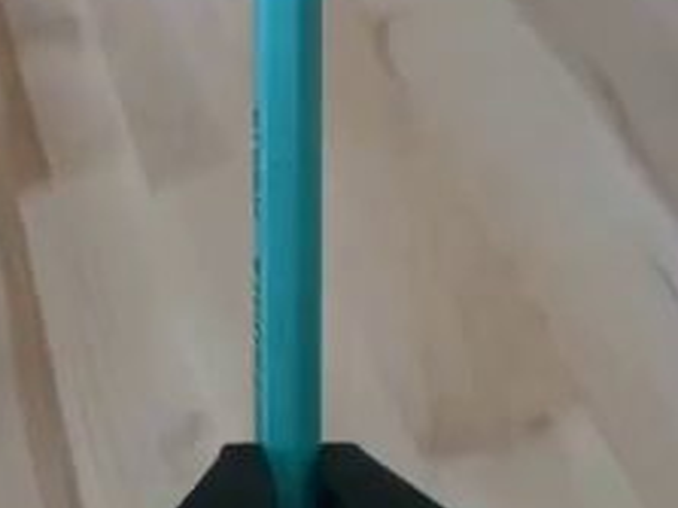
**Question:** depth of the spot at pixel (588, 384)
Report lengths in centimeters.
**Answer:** about 24.7 cm

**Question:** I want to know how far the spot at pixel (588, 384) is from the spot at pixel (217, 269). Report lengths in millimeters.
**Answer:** about 112 mm

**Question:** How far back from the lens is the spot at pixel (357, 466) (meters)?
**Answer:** about 0.097 m

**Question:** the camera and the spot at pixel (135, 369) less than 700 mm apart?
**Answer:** yes

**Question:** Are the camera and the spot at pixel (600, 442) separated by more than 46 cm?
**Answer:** no

